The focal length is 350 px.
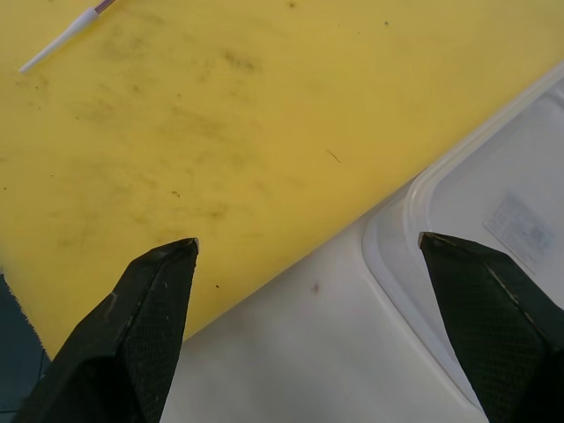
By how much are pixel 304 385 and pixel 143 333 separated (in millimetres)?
112

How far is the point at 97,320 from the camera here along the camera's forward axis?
0.062m

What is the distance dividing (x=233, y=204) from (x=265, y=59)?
0.083 m

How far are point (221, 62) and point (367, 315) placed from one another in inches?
5.81

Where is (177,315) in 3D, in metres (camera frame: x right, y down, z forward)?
(-0.026, 0.027, 0.085)

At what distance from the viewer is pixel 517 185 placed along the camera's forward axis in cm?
21.6

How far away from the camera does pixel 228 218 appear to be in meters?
0.153

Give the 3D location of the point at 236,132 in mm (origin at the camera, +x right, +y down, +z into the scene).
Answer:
(-21, -36, 166)

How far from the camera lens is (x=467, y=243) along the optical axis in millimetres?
85

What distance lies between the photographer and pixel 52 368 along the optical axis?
0.056 meters

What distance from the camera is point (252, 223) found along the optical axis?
0.155 m

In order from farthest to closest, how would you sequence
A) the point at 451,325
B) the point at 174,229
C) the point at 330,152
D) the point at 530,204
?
the point at 530,204, the point at 330,152, the point at 174,229, the point at 451,325

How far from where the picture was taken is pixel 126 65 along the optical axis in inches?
6.45

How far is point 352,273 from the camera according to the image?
17.2 cm

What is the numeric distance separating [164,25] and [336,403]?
20.2 cm

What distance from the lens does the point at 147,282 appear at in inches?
2.76

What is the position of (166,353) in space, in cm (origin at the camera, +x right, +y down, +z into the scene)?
(-2.5, 3.2, 7.5)

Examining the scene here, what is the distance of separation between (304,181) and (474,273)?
0.331 feet

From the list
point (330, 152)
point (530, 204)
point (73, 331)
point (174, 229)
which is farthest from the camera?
point (530, 204)

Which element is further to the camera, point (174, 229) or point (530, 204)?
point (530, 204)

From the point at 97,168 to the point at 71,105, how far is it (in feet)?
0.110

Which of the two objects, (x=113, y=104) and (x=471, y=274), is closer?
(x=471, y=274)

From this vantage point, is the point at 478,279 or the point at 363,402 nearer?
the point at 478,279
